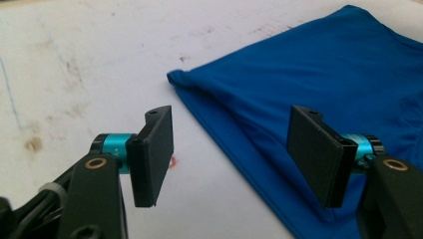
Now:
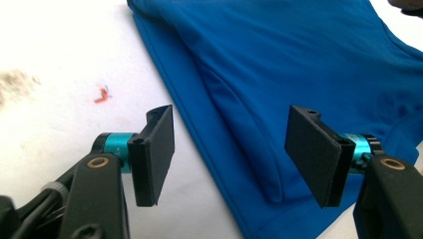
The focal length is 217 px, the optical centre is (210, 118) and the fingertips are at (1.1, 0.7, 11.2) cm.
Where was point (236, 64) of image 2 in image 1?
[266, 109]
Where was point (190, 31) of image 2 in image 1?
[221, 91]
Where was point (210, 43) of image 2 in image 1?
[239, 97]
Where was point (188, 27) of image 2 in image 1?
[218, 88]
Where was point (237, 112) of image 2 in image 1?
[277, 150]
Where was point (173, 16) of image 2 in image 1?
[205, 82]
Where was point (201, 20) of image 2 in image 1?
[227, 79]
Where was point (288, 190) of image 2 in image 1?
[338, 210]
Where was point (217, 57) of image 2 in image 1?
[250, 108]
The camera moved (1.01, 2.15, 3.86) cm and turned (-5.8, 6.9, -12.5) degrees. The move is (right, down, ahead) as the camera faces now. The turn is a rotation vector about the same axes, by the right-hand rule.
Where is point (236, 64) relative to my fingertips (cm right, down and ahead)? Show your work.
Same point in image 1: (266, 109)
Lens distortion: small
Corrected for the turn = (266, 109) rotated by (5.8, -6.9, 12.5) degrees = (242, 97)
Disparity in y = 97 - 64 = 33 px
Pixels from centre = 97 - 118 = -21 px
Depth = (focal length * move down - pixels from centre * move ahead) / disparity = (217 * 2.15 - (-21) * 3.86) / 33 = (466.55 - (-81.06)) / 33 = 547.61 / 33 = 16.6 cm
Right of the camera = (x - centre x) * depth / focal length = (236 - 210) * 16.6 / 217 = 2.0 cm
Down from the camera = (y - centre y) * depth / focal length = (64 - 118) * 16.6 / 217 = -4.1 cm
Offset = (right, down, depth) - fingertips = (2.0, -4.1, 16.6) - (1.1, 0.7, 11.2) = (0.9, -4.8, 5.4) cm
Would closing now pinch that exact spot? no
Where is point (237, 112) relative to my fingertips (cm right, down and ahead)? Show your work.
Same point in image 1: (277, 150)
Lens distortion: small
Corrected for the turn = (277, 150) rotated by (5.8, -6.9, 12.5) degrees = (243, 138)
Disparity in y = 138 - 112 = 26 px
Pixels from centre = 138 - 118 = 20 px
Depth = (focal length * move down - pixels from centre * move ahead) / disparity = (217 * 2.15 - 20 * 3.86) / 26 = (466.55 - 77.2) / 26 = 389.35 / 26 = 15.0 cm
Right of the camera = (x - centre x) * depth / focal length = (237 - 210) * 15.0 / 217 = 1.9 cm
Down from the camera = (y - centre y) * depth / focal length = (112 - 118) * 15.0 / 217 = -0.4 cm
Offset = (right, down, depth) - fingertips = (1.9, -0.4, 15.0) - (1.1, 0.7, 11.2) = (0.8, -1.1, 3.8) cm
Would closing now pinch that exact spot? no
